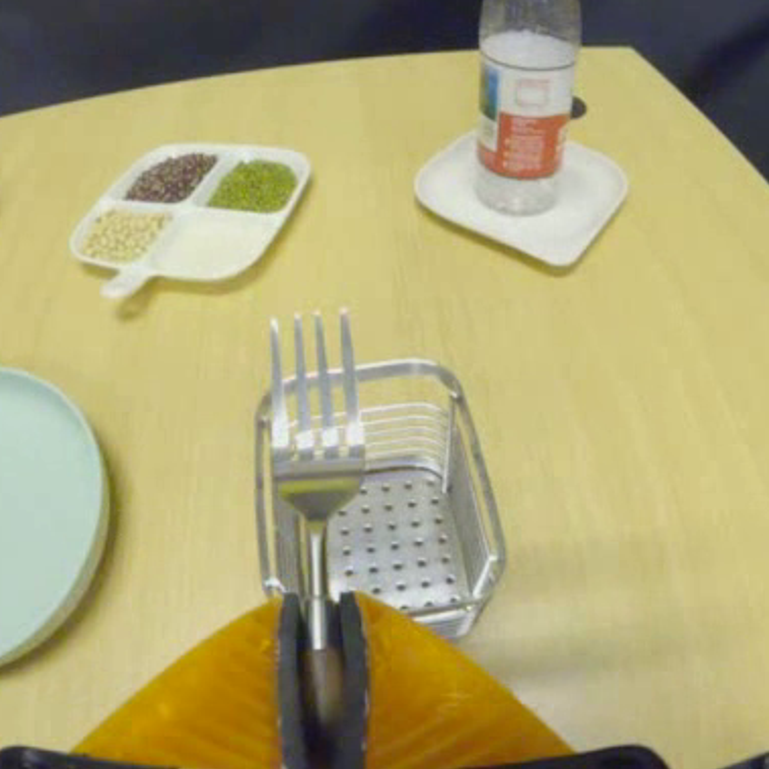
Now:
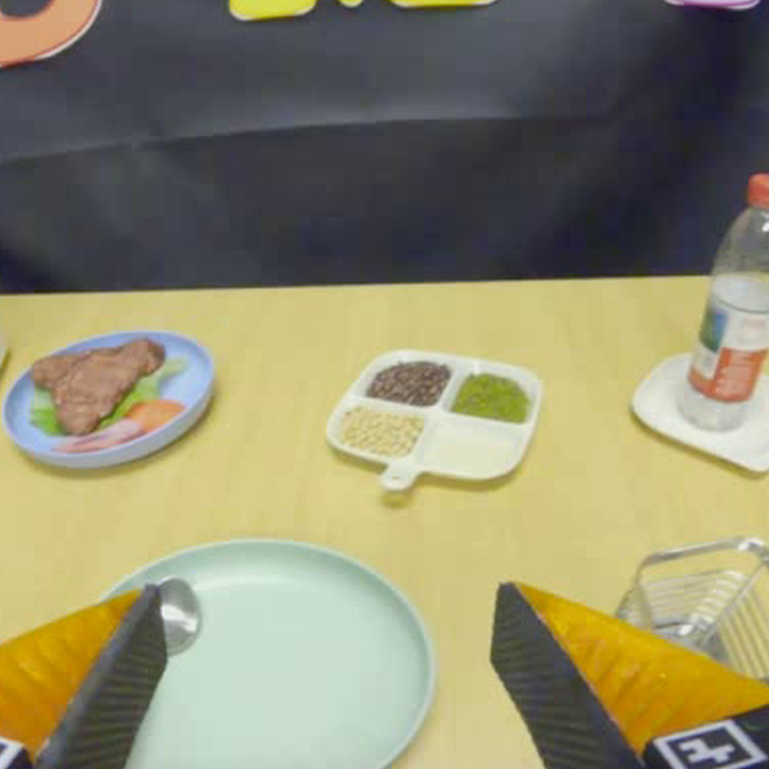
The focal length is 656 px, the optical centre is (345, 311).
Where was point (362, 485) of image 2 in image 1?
[98, 297]
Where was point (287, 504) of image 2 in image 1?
[27, 325]
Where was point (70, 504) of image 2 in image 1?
out of view
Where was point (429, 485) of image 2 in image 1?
[164, 291]
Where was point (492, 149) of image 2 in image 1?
out of view
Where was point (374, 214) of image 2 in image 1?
[179, 17]
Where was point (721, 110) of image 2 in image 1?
out of view
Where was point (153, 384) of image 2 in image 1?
out of view
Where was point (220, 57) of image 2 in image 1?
out of view
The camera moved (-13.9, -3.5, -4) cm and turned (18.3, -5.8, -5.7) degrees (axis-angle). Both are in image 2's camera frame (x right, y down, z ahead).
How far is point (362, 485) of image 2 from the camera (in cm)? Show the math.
Match in image 1: (98, 297)
Lens distortion: too large to triangulate
Depth: about 45.8 cm
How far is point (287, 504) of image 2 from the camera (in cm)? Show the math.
Match in image 1: (27, 325)
Lens distortion: too large to triangulate
Depth: about 44.6 cm
